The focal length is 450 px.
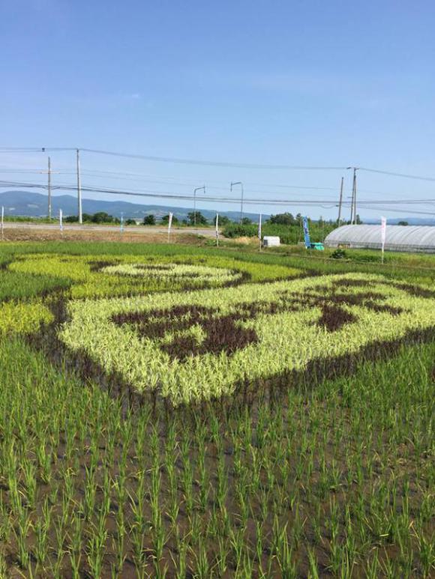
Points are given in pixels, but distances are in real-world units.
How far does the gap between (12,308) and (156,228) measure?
42044 mm

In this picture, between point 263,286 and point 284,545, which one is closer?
point 284,545

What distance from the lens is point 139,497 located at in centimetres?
295

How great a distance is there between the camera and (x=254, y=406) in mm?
4883

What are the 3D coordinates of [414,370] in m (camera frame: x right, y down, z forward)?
(2.50, 1.03, 5.65)

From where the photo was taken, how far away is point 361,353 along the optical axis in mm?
6441

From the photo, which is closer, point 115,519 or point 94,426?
point 115,519

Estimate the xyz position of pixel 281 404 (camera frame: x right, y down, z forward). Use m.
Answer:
(0.67, 1.20, 4.64)

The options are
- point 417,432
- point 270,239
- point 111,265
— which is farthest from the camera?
point 270,239

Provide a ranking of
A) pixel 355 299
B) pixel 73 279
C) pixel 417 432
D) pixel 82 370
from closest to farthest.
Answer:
pixel 417 432, pixel 82 370, pixel 355 299, pixel 73 279

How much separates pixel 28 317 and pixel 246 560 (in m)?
6.41

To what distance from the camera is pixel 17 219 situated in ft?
156

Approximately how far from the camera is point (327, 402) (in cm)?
478

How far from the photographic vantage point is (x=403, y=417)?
4531 mm

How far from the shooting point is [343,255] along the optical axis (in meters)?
23.6

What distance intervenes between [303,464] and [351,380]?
1792mm

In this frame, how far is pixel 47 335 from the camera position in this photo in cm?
723

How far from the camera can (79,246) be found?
2208 cm

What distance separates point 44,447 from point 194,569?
5.82 feet

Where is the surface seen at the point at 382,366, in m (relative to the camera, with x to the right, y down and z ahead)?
(2.12, 0.99, 5.73)

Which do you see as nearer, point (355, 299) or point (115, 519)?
point (115, 519)

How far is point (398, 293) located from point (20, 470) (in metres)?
10.3

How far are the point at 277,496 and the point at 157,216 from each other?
5859cm
